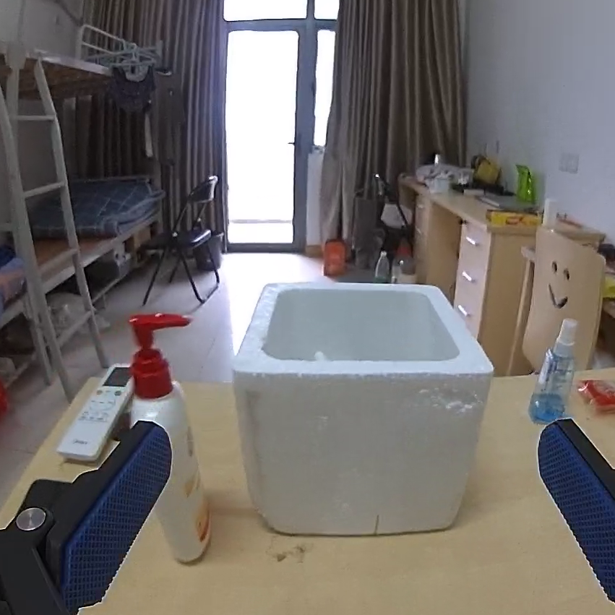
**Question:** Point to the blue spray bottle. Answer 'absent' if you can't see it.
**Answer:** column 554, row 376

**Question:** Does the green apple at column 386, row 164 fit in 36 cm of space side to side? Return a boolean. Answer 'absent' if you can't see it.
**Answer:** absent

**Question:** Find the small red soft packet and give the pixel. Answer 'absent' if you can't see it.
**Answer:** column 607, row 394

